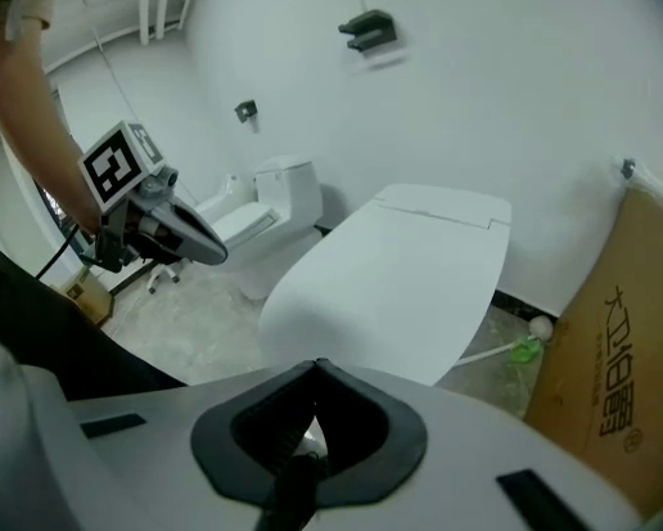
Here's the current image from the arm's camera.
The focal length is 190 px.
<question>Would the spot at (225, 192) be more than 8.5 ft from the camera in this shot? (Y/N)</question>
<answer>N</answer>
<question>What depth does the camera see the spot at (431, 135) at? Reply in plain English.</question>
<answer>Roughly 1.9 ft from the viewpoint.</answer>
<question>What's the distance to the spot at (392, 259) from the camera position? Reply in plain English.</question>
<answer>I'd say 1.2 ft.</answer>
